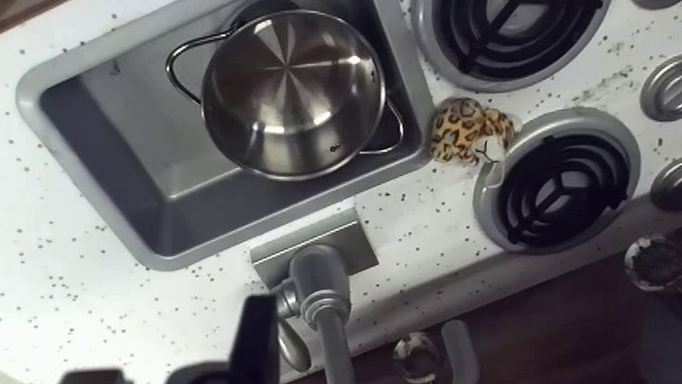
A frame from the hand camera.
The direct distance between the cheetah doll seen at (x=463, y=133) and the sink seen at (x=129, y=133) works out to 264 millimetres.
Point (x=238, y=380) is at a depth of 115 millimetres.
The scene depth at the cheetah doll seen at (x=463, y=133) is 481 millimetres.
In the depth comparison of point (x=94, y=55) and point (x=357, y=138), the closer one is point (x=94, y=55).
